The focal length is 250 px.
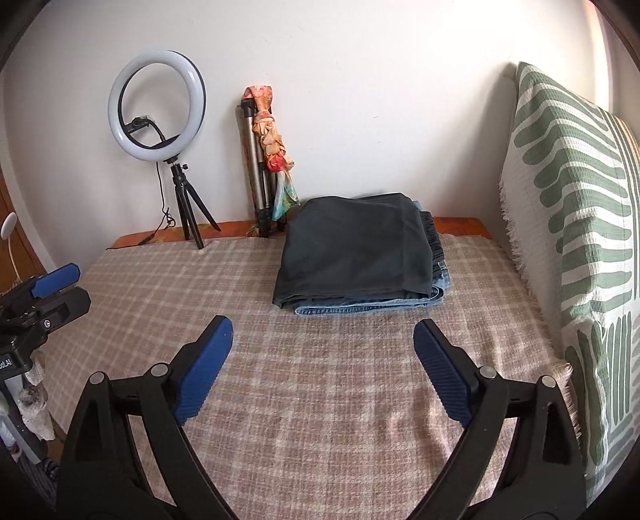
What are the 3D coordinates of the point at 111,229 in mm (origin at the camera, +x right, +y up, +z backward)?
(-787, 86, -686)

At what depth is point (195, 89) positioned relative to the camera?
1.102 feet

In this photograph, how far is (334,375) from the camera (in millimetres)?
278

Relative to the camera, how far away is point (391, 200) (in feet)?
1.488

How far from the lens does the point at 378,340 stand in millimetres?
313

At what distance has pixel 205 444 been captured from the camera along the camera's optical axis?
0.670 feet

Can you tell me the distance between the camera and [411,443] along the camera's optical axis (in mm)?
195

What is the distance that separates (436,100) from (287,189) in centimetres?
36.1

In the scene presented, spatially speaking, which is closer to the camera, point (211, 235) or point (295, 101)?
point (295, 101)

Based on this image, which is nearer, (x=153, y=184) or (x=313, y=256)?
(x=313, y=256)

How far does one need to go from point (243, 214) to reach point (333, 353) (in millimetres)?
428

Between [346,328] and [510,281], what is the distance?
0.318 meters

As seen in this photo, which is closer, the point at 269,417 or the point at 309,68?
the point at 269,417

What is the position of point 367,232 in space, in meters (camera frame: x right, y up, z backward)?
(0.077, 0.033, -0.399)

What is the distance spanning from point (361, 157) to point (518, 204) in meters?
0.336

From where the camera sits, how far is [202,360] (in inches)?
3.03

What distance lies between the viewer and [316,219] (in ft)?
1.464

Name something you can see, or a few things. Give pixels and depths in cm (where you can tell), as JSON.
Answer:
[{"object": "plaid bed cover", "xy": [340, 400], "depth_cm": 25.1}, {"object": "orange cloth", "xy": [271, 143], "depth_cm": 42.0}, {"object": "green-and-white patterned cushion", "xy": [572, 224]}, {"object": "small tripod", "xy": [158, 106], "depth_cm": 41.7}]
